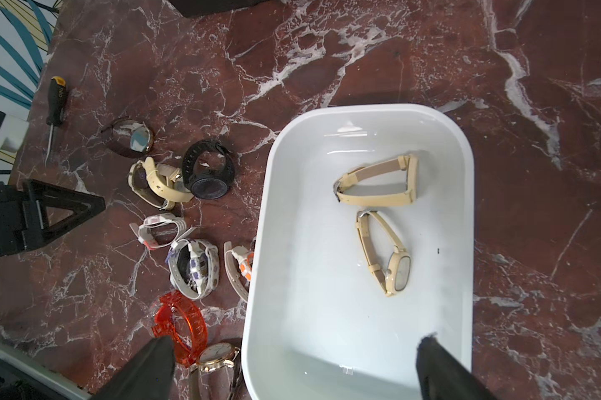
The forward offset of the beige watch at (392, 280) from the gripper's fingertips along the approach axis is 12 cm.
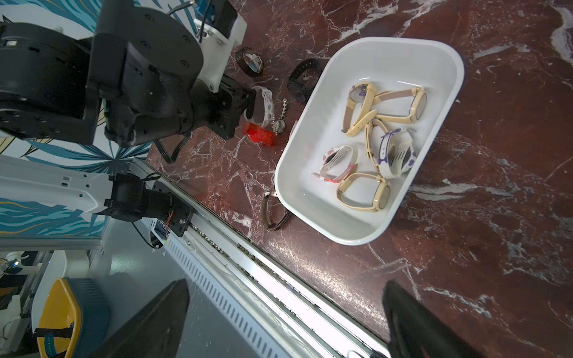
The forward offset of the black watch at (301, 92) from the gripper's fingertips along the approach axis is 32 cm.
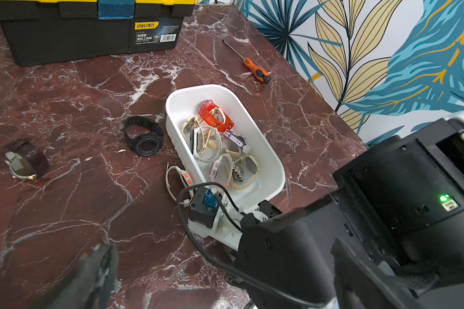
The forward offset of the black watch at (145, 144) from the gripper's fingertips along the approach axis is 26 cm.
